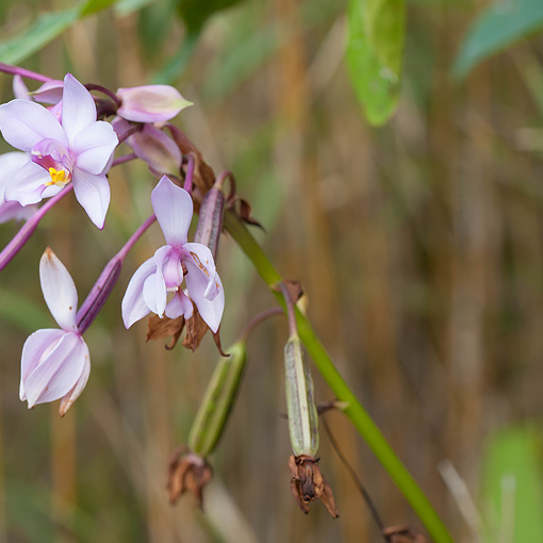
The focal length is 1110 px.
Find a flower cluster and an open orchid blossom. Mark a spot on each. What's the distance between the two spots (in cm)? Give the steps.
Flower cluster: pixel (49, 175), depth ≈ 25.6 cm
Open orchid blossom: pixel (54, 345), depth ≈ 26.3 cm
Difference in the image plane ≈ 4.0 cm
Depth difference = 26.3 - 25.6 = 0.7 cm
Straight-line distance = sqrt(difference in the image plane^2 + depth difference^2) = sqrt(4.0^2 + 0.7^2) = 4.1 cm
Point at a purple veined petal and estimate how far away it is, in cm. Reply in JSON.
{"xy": [59, 290], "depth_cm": 26.2}
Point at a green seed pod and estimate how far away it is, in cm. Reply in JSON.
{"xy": [300, 400], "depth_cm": 25.7}
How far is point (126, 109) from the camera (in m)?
0.259
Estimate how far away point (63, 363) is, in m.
0.262
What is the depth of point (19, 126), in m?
0.248
